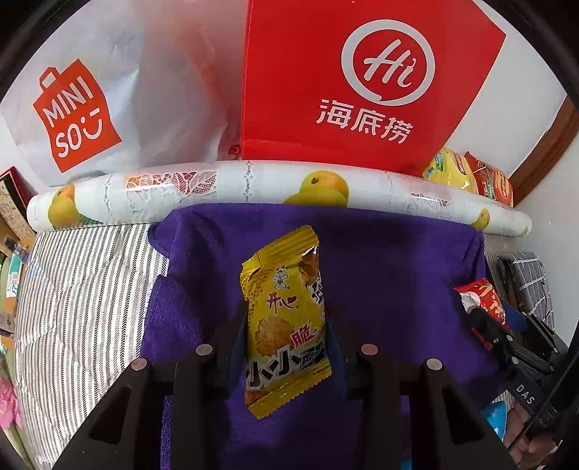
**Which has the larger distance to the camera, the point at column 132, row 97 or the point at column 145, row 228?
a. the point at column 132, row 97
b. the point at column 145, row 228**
b

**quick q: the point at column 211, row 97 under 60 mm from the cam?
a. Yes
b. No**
b

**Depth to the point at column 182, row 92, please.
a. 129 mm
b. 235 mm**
a

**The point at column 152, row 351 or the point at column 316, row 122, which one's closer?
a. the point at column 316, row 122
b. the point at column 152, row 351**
b

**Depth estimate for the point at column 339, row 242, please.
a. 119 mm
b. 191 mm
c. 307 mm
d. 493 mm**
b

